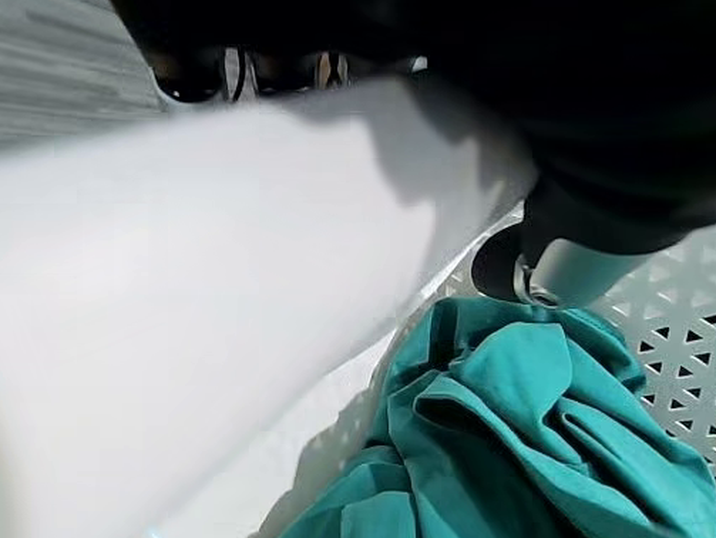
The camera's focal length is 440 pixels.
Is the surface at (299, 190) more distant from the camera than 2 inches?
1) No 2) Yes
Answer:
2)
Find the depth of the surface at (309, 248).
1) 2.4 inches 2) 4.6 inches
Answer:
1)
From where this photo was taken, how far away is the surface at (76, 282)?
1) 2.7 inches 2) 1.8 inches
Answer:
2)
